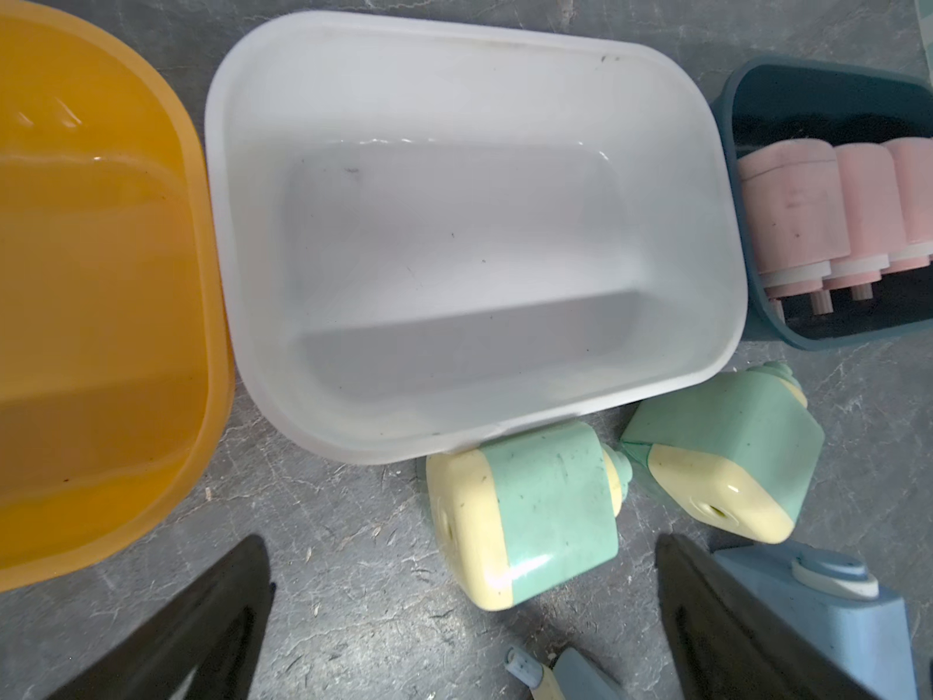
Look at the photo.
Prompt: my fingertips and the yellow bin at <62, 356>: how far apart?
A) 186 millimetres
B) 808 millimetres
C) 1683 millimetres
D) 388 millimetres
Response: A

